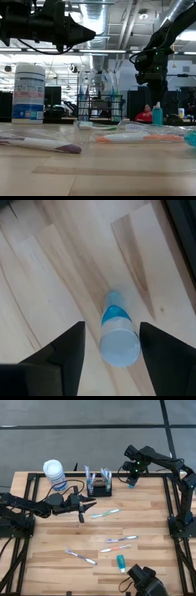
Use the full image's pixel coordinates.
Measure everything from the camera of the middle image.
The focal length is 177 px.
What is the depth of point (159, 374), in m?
0.079
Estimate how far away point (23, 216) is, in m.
0.172
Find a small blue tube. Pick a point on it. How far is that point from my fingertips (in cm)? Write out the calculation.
Where the fingertips would meet: at (113, 328), depth ≈ 10.9 cm
Small blue tube: at (116, 338), depth ≈ 9.7 cm
Ahead = object depth - fingertip depth = 9.7 - 10.9 = -1.2 cm
Right of the fingertips ≈ 0.1 cm
Down from the fingertips ≈ 0.4 cm
Distance = sqrt(ahead^2 + right^2 + down^2) = sqrt((-1.2)^2 + 0.1^2 + 0.4^2) = 1.3 cm
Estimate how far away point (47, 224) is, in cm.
17.2
